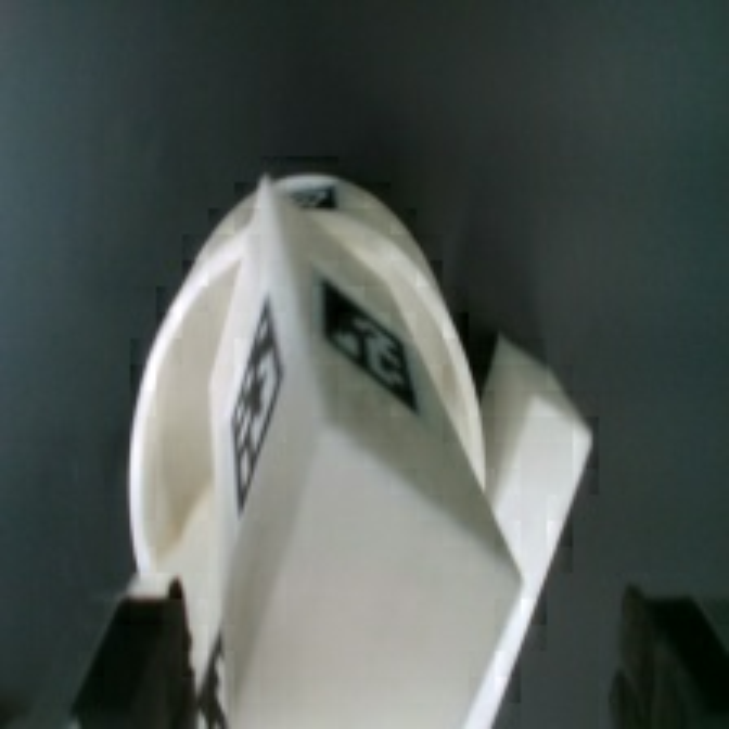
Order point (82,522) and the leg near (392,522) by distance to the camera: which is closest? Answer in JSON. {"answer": "leg near (392,522)"}
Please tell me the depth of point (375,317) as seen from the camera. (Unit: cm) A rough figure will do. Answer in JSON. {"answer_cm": 11}
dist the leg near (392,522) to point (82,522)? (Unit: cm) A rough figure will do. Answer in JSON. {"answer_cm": 14}
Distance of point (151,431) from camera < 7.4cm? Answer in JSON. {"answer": false}
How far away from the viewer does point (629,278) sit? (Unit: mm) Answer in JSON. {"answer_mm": 178}
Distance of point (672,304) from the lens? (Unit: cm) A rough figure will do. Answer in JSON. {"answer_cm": 18}
